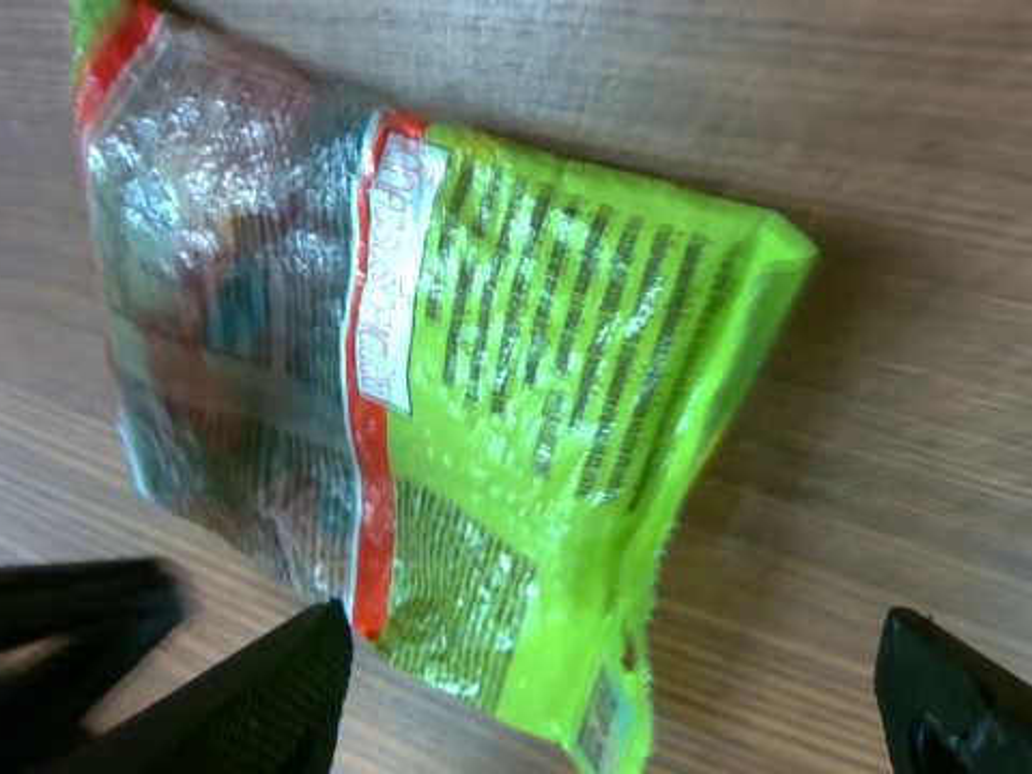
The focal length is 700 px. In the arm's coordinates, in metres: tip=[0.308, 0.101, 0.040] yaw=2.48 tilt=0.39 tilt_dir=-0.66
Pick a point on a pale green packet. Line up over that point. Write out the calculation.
Pale green packet: at (439, 351)
Spot straight below the gripper: (713, 460)
Error right in the image: about -0.044 m
Error up in the image: about 0.025 m
Image right, in the arm's axes = (cos(yaw), sin(yaw)) = (cos(2.48), sin(2.48)) = (-0.789, 0.614)
Image up, in the arm's axes = (-sin(yaw), cos(yaw)) = (-0.614, -0.789)
Move = error right * image right + error up * image up = -0.044 * (-0.789, 0.614) + 0.025 * (-0.614, -0.789) = (0.019, -0.047) m
New position = tip + move = (0.308, 0.101) + (0.019, -0.047) = (0.327, 0.054) m
Length of the move = sqrt(0.019^2 + (-0.047)^2) = 0.051 m
Lined up to begin with (within 0.02 m)? 0.051 >= 0.02, so no
